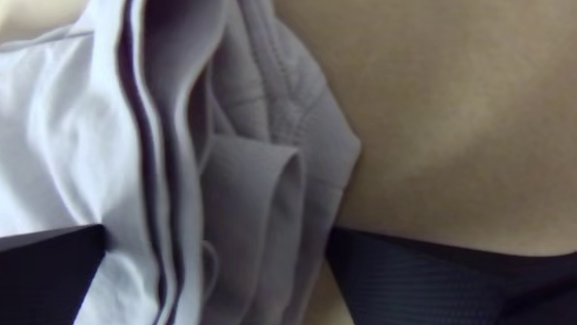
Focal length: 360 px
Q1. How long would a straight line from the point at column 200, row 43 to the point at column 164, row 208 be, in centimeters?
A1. 4 cm.

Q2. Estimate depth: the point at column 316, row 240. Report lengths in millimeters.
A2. 112 mm.

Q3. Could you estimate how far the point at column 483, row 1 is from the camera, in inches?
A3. 4 in.

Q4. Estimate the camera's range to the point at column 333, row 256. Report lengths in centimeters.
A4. 11 cm.

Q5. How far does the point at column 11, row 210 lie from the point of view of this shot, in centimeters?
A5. 12 cm.

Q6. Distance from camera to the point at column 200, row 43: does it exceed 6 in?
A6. No.

